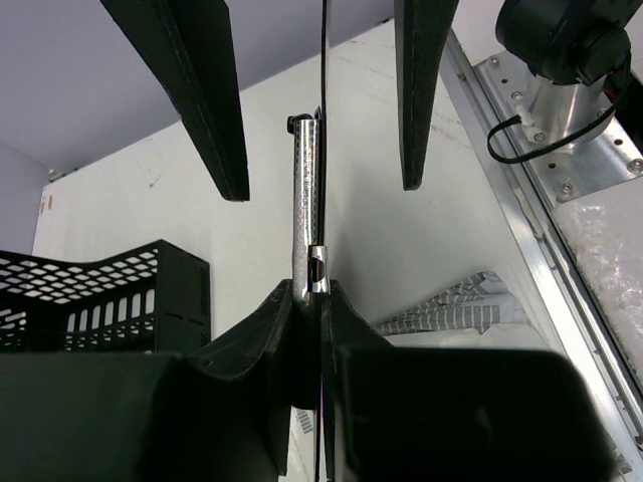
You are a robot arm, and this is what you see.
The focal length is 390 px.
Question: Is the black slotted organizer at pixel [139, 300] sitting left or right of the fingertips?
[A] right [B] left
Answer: B

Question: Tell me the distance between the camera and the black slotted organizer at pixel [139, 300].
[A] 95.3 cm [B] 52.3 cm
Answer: B

